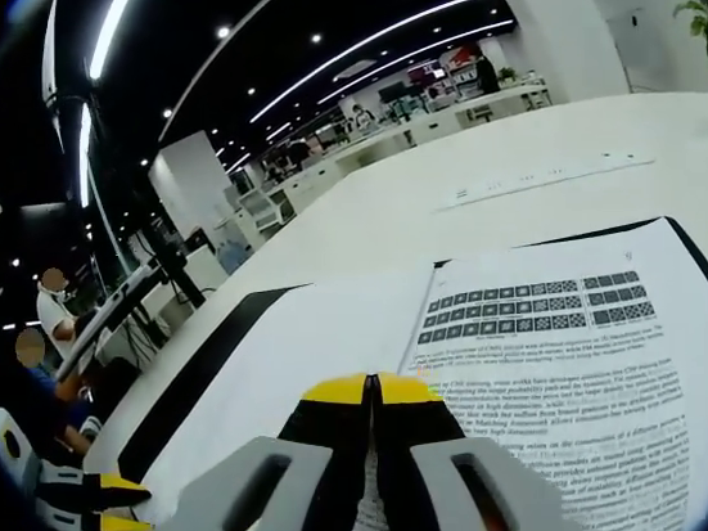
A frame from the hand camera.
| distance from camera to the spot at 586,139 | 0.9 ft |
| closest to lens, the spot at 159,144 or the spot at 418,289 | The spot at 418,289 |
| estimated depth of the spot at 249,206 | 10.3 ft |
| real distance the spot at 293,374 to the spot at 249,206 | 10.9 ft |
| nearer of the spot at 293,374 and the spot at 361,127 | The spot at 293,374 |
| the spot at 292,162 depth from viewpoint | 16.2 ft |
| est. distance the spot at 159,144 to the spot at 292,162 | 8.6 ft |
| direct distance the spot at 361,127–the spot at 586,139 | 19.0 ft |
